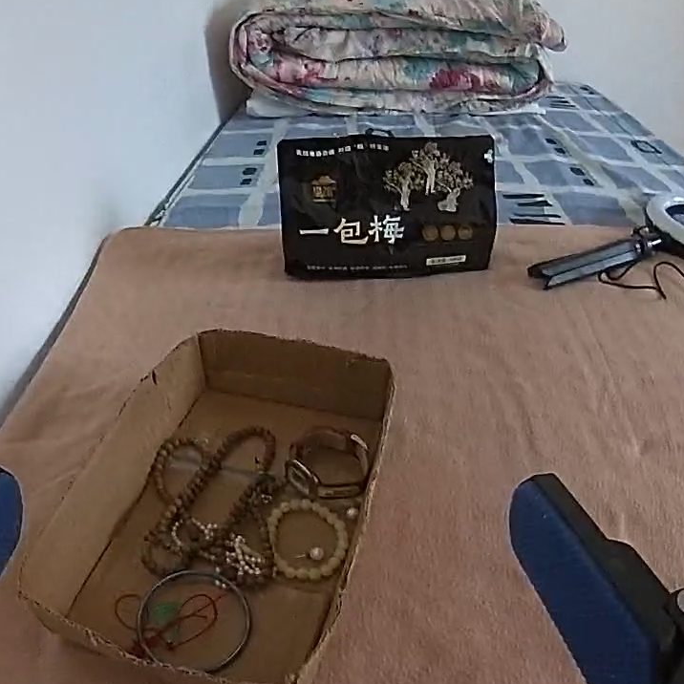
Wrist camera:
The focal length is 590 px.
To be horizontally centred in the photo, the shallow cardboard box seen at column 219, row 382 would need to move right.
Measured against the shallow cardboard box seen at column 219, row 382, the black printed bag seen at column 367, row 205 falls to the right in the image.
The shallow cardboard box seen at column 219, row 382 is the target; the vertical direction the black printed bag seen at column 367, row 205 needs to travel in the image is down.
